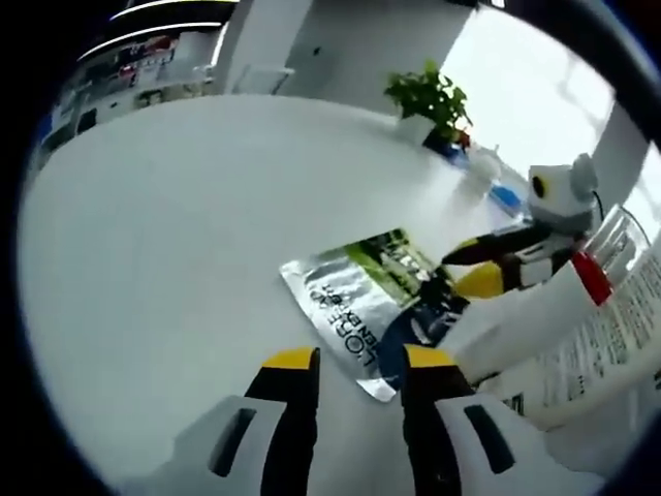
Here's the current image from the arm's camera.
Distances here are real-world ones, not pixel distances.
1. How far does point [481, 320] sit from point [493, 223]? No need to be exact.
36 cm.
2. Tell me the distance between the camera and point [304, 345]. No need to be exact.
13 cm.
3. How far is it from point [396, 397] over to point [266, 241]? No need to be exact.
15 cm.
4. How far away does point [396, 397] sit from the point where this was shot? No need to be exact.
12 cm.
